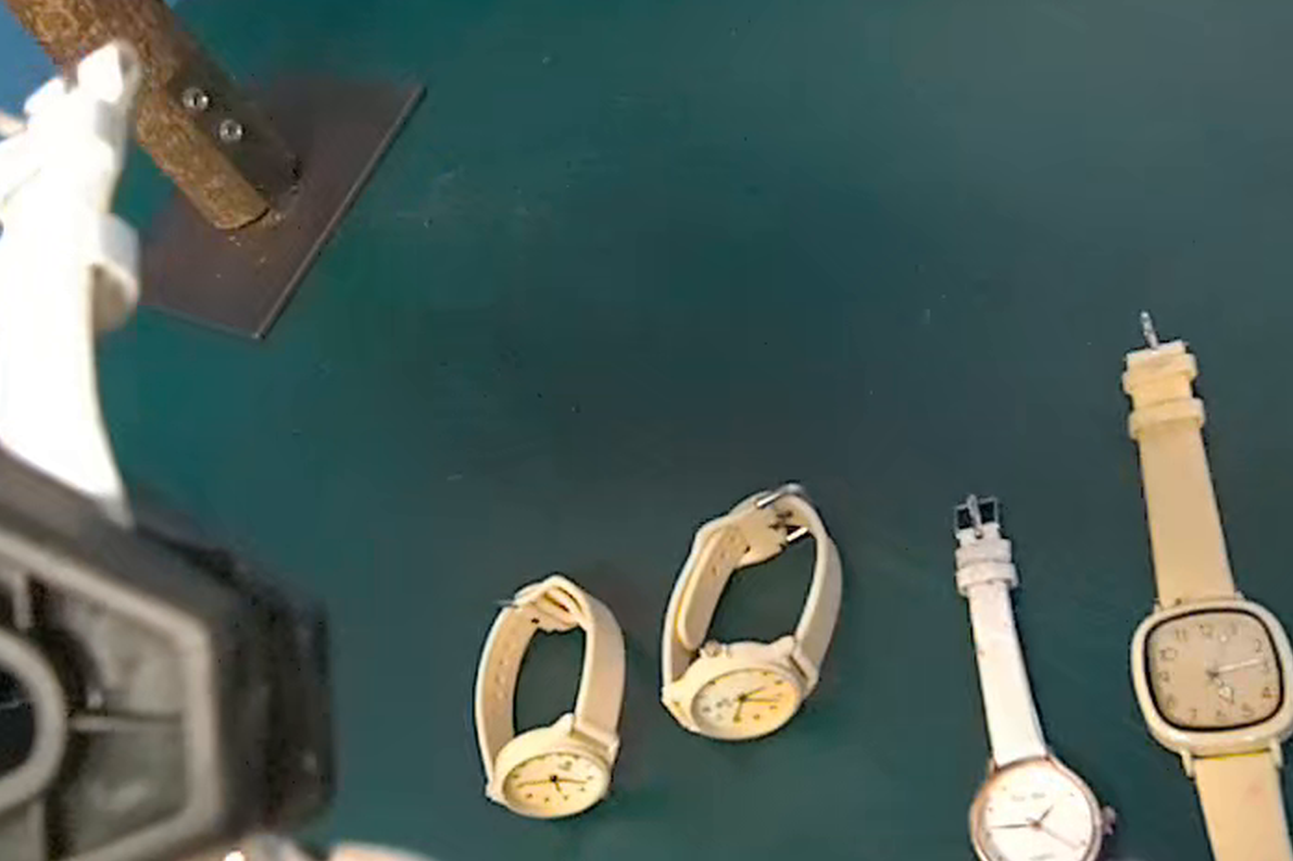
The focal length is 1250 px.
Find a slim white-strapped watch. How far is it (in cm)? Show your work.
Pixel: (545, 767)
Endpoints: (537, 817), (559, 576)
Size in pixels = √((559 − 537)² + (817 − 576)²) = 242 px
Physical size ≈ 7.3 cm
Distance from the camera = focal length × physical size / size in pixels = 1250 × 7.3 / 242 = 37.7 cm
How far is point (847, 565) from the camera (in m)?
0.369
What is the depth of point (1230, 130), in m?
0.386
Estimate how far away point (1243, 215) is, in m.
0.368
